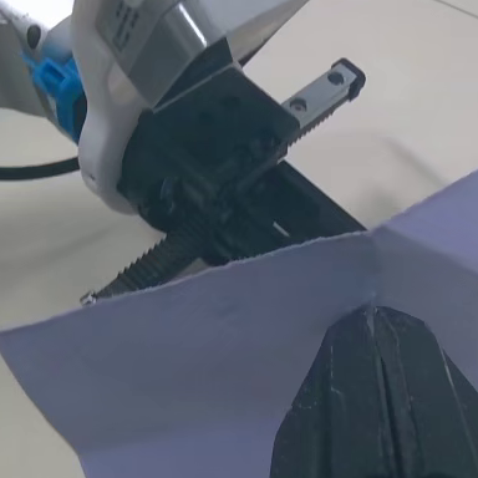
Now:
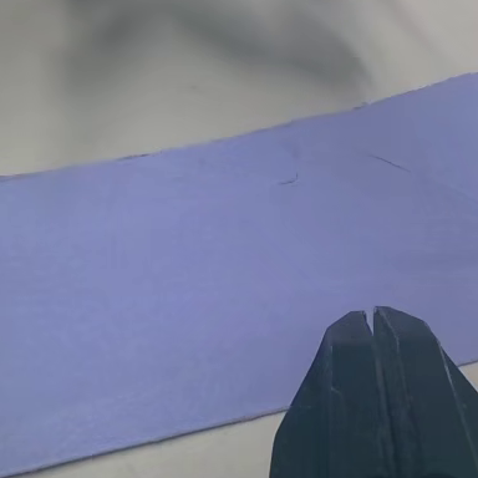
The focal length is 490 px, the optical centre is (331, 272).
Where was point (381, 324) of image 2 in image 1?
on the gripper
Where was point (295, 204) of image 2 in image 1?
hidden
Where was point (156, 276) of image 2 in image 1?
out of view
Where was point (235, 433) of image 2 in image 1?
out of view
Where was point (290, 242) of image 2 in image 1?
hidden
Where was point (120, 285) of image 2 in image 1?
out of view
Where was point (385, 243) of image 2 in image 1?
hidden
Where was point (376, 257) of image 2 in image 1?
hidden
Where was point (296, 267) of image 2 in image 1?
hidden
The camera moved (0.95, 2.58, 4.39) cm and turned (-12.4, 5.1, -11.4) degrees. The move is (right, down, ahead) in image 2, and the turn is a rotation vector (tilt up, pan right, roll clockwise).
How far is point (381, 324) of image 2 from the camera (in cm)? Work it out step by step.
Same point in image 1: it moves with the camera, so can't triangulate
Depth ≈ 8.2 cm
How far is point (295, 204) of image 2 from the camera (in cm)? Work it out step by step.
Same point in image 1: hidden, so can't triangulate
Depth ≈ 12.7 cm
